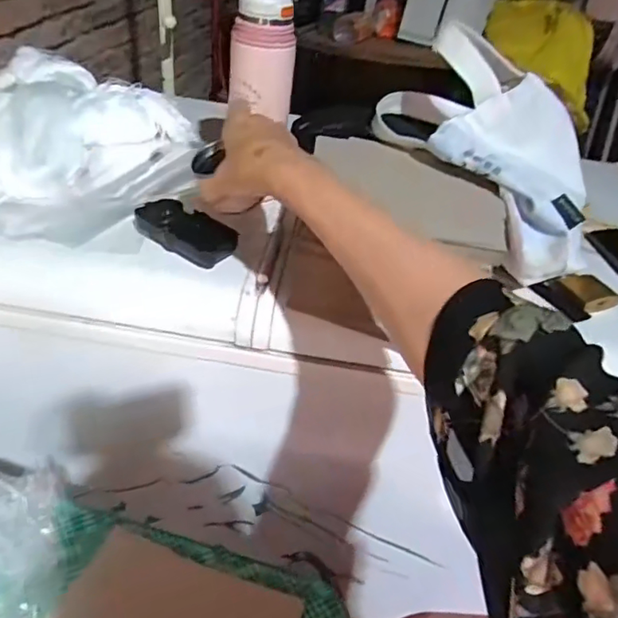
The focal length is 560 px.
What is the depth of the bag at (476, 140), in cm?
58.8
